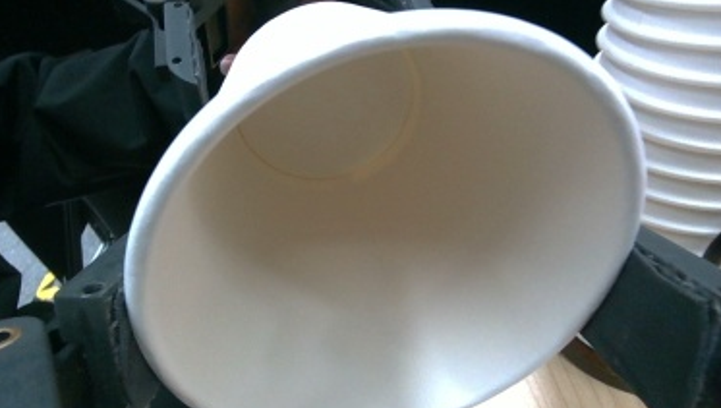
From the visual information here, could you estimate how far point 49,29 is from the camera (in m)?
1.086

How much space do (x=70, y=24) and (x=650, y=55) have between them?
1.385 m

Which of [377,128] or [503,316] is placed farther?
[377,128]

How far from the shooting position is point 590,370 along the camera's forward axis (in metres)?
0.242

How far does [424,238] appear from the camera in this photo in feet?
0.345

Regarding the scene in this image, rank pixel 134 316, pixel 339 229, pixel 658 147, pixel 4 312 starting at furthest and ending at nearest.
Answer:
pixel 4 312 → pixel 658 147 → pixel 339 229 → pixel 134 316

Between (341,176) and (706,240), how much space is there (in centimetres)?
15.2

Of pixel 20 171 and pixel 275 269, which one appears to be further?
pixel 20 171

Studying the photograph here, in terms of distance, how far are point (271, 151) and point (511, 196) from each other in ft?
0.228

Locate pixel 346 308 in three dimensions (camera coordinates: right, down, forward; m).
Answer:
(-0.003, 0.025, 0.100)

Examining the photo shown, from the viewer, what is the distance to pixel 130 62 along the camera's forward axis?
30.8 centimetres

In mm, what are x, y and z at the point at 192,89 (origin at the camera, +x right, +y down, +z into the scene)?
(-50, -34, 122)

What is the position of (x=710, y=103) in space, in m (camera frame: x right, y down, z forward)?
(0.116, -0.034, 0.143)

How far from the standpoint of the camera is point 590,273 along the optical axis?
7.6cm

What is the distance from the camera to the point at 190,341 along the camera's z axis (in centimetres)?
7.2

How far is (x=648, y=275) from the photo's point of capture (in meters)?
0.068

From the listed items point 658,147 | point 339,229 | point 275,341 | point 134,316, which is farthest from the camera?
point 658,147

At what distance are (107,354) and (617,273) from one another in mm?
82

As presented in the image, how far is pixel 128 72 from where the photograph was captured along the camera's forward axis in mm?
312

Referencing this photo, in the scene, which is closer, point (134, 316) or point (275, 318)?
point (134, 316)

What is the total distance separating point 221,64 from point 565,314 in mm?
167

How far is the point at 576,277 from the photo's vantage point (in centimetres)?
7.8
